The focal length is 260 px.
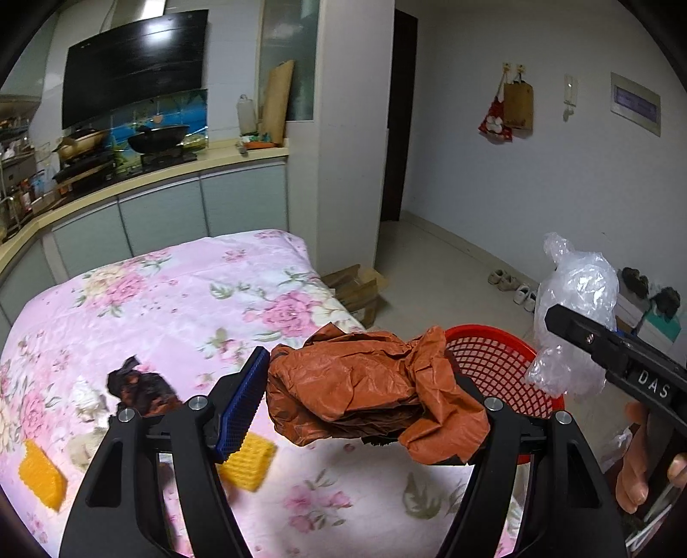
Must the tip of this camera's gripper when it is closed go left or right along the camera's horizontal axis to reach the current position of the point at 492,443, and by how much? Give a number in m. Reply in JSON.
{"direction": "right", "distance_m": 0.040}

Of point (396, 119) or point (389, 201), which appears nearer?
point (396, 119)

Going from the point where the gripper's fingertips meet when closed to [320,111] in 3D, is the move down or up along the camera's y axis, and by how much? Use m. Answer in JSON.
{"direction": "up", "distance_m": 0.619}

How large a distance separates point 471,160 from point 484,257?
761 millimetres

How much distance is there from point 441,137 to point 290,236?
1.882 metres

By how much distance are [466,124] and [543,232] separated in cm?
97.3

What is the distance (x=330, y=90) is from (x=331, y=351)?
36.50 inches

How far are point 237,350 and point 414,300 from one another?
1.304 meters

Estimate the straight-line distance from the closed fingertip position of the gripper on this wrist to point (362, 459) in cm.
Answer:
11.3

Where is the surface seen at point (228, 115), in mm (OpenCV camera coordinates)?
(-663, -983, 1195)

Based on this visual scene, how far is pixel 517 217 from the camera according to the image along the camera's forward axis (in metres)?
1.532

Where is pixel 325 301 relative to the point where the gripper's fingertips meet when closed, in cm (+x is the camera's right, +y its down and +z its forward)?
(-2.2, -1.4, 20.9)

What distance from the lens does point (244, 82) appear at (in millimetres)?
1126

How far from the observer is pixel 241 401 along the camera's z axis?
77 millimetres

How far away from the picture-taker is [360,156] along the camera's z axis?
0.930 m

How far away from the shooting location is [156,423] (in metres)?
0.061

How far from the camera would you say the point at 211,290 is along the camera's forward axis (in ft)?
1.112

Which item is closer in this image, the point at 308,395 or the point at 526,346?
the point at 308,395

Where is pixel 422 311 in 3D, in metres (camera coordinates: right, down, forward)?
(0.426, 0.143, 1.376)

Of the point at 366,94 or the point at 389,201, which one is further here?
the point at 389,201

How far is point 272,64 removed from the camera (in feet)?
3.114

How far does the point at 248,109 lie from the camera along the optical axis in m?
1.165

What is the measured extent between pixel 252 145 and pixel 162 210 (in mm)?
474

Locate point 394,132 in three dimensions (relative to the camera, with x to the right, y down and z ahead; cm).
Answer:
(43.3, -128.3, 193.8)

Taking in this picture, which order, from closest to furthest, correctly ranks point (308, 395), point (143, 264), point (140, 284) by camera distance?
point (308, 395) → point (140, 284) → point (143, 264)

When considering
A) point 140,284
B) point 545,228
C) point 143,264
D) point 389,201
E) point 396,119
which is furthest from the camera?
point 389,201

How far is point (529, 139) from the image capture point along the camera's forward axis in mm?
1221
